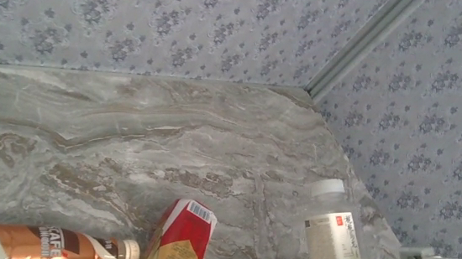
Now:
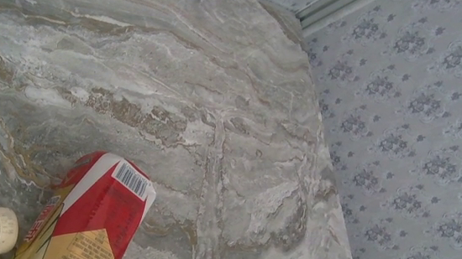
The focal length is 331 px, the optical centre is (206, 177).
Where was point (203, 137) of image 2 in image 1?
[247, 187]
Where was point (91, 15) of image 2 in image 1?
[158, 127]
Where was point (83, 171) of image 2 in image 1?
[170, 211]
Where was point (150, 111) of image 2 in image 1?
[205, 176]
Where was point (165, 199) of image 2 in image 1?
[227, 233]
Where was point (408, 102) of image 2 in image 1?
[417, 126]
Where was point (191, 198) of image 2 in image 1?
[247, 230]
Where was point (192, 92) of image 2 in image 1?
[232, 159]
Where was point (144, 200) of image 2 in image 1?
[209, 223]
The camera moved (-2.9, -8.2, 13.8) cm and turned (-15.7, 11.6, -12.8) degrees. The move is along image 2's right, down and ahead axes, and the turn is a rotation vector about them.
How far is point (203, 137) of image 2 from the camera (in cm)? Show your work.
In image 1: (247, 187)
Lens distortion: small
Without the rotation = (247, 187) rotated by (15.7, -11.6, 12.8) degrees = (187, 97)
Parallax in y = 97 - 137 = -40 px
Pixels from centre = 97 - 177 = -80 px
Depth = (focal length * move down - pixels from centre * move ahead) / parallax = (331 * (-8.2) - (-80) * 13.8) / (-40) = (-2714.2 - (-1104)) / (-40) = -1610.2 / (-40) = 40.3 cm
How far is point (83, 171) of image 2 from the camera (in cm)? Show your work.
In image 1: (170, 211)
Lens distortion: small
Without the rotation = (170, 211) rotated by (15.7, -11.6, 12.8) degrees = (102, 102)
Parallax in y = 102 - 171 = -69 px
Pixels from centre = 102 - 177 = -75 px
Depth = (focal length * move down - pixels from centre * move ahead) / parallax = (331 * (-8.2) - (-75) * 13.8) / (-69) = (-2714.2 - (-1035)) / (-69) = -1679.2 / (-69) = 24.3 cm
